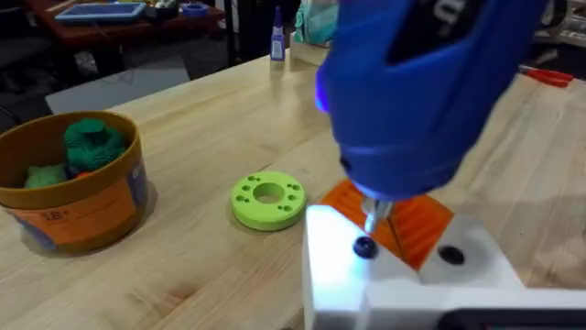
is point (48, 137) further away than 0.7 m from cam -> no
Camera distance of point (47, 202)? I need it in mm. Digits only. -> 286
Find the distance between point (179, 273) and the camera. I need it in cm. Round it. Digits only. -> 33
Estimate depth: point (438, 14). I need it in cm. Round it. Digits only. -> 8
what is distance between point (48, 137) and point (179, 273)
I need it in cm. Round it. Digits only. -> 22
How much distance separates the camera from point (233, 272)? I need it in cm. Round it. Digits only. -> 34
